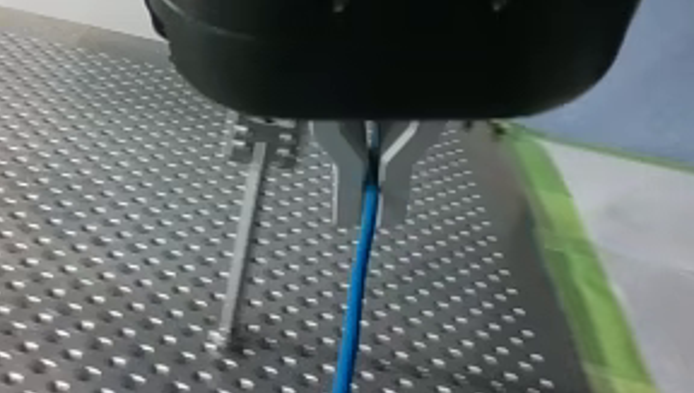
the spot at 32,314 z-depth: 0.349 m
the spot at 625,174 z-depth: 0.697 m
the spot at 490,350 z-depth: 0.414 m
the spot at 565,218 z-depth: 0.580 m
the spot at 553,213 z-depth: 0.583 m
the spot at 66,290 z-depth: 0.369 m
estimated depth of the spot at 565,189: 0.629 m
